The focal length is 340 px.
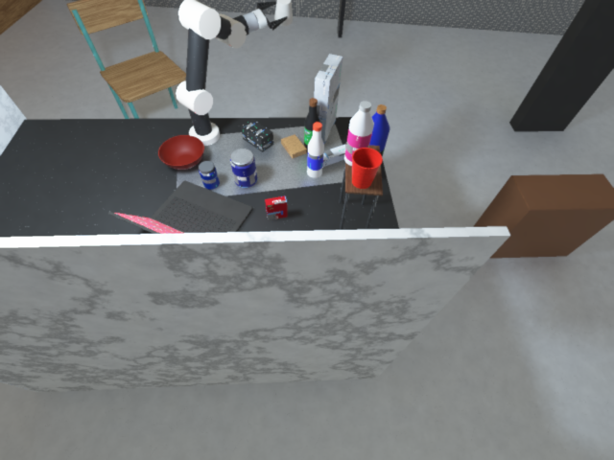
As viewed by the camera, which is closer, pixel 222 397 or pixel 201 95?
pixel 201 95

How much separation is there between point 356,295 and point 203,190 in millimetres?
755

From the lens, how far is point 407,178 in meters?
2.39

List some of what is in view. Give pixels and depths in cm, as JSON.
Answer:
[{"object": "box", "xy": [257, 135], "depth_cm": 137.9}, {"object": "bowl", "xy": [181, 151], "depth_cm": 139.8}]

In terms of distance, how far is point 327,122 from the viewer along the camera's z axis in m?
1.39

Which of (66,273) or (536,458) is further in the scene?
(536,458)

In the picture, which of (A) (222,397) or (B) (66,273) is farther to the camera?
(A) (222,397)

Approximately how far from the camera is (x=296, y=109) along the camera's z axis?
2.79 meters

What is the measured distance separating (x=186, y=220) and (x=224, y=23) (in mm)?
734

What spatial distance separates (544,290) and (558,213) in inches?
19.82

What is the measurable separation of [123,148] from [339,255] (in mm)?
1190

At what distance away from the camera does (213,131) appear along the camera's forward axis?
1434 mm

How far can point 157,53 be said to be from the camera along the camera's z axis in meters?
2.38

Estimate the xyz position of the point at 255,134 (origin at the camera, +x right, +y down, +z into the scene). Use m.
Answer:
(-0.208, -0.387, 1.382)

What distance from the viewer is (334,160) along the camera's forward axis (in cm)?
138.2

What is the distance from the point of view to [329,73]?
124.0cm

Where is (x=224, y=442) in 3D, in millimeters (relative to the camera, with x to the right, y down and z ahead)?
(-355, 920, 1477)

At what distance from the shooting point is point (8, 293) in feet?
2.37
